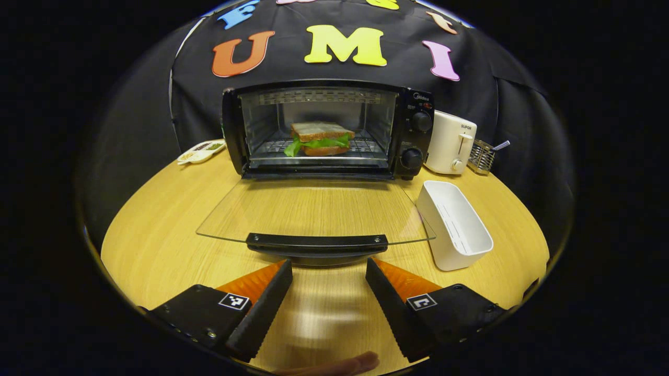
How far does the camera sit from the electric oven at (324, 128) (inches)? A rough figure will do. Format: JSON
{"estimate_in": 11}
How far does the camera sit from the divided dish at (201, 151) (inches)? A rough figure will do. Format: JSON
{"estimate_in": 16}
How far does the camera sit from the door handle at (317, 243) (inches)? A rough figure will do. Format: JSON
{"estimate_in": 6}
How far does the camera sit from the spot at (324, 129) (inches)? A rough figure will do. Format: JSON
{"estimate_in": 11}
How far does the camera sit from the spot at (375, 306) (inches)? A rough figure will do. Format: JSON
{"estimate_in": 5}
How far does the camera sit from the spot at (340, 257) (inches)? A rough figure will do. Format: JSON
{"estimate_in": 6}
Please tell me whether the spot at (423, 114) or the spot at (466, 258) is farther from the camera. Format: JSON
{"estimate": "spot at (423, 114)"}
